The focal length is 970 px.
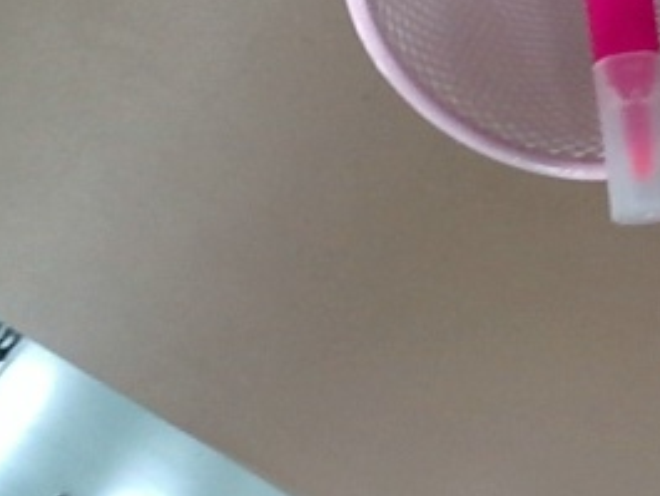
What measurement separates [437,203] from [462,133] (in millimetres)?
185

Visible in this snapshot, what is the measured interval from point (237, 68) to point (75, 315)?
324mm

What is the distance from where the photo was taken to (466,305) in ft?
1.495

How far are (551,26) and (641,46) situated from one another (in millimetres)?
52

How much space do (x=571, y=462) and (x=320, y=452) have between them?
20.9cm

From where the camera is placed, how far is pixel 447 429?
0.572 m

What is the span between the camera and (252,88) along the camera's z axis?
39.8 centimetres

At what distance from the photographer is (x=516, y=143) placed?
221 mm

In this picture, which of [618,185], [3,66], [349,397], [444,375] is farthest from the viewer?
[349,397]

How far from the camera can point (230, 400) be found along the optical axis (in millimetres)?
677

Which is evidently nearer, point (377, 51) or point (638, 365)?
point (377, 51)

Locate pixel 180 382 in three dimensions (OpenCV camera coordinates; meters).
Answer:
(-0.101, 0.094, 0.689)

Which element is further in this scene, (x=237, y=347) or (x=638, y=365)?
(x=237, y=347)

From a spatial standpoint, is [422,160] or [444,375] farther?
[444,375]

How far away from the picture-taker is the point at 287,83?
0.386m

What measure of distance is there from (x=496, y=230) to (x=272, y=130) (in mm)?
103

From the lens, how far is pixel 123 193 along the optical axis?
510 mm

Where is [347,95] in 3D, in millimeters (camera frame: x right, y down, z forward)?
(8, -59, 377)

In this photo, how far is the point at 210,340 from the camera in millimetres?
610

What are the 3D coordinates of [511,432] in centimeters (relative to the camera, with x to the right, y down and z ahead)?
(10.4, 10.5, 54.0)

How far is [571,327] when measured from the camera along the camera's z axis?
433 millimetres

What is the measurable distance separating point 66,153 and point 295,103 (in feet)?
0.523

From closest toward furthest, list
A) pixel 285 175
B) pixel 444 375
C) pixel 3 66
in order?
1. pixel 285 175
2. pixel 3 66
3. pixel 444 375
